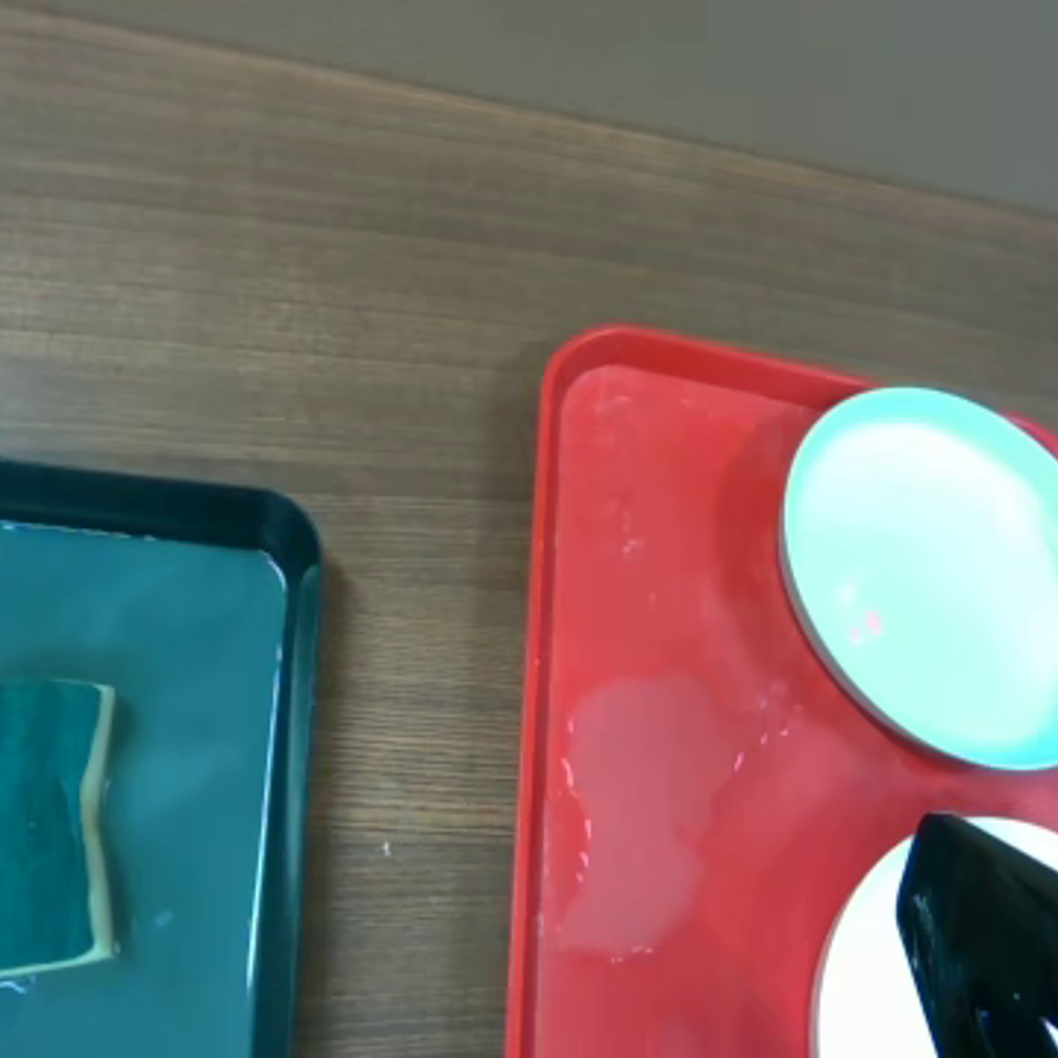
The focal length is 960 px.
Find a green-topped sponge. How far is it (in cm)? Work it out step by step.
Pixel: (24, 733)
Opposite edges: (21, 683), (24, 974)
Size in the image = √((24 - 21)² + (974 - 683)²) = 291 px
Physical size ≈ 8.9 cm
Distance from the camera = focal length · physical size / size in the image = 960 · 8.9 / 291 = 29.4 cm
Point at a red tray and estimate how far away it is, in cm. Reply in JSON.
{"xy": [724, 792], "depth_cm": 38.3}
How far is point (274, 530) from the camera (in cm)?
36.0
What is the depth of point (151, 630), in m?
0.35
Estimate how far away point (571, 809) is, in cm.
36.6
